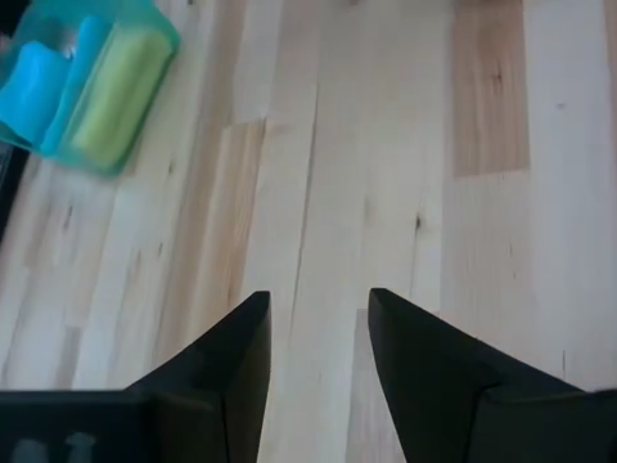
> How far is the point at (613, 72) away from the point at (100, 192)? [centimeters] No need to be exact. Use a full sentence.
Taking depth into account, the point at (613, 72) and the point at (100, 192) are 42cm apart.
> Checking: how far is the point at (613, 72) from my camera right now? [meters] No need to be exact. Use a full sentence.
From where the picture was taken, the point at (613, 72) is about 0.22m away.
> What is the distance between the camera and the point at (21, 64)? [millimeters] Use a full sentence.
The depth of the point at (21, 64) is 463mm.
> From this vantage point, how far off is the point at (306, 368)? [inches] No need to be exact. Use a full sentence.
The z-distance from the camera to the point at (306, 368) is 10in.
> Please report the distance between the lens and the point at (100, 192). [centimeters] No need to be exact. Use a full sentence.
The depth of the point at (100, 192) is 42cm.
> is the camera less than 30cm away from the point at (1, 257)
No
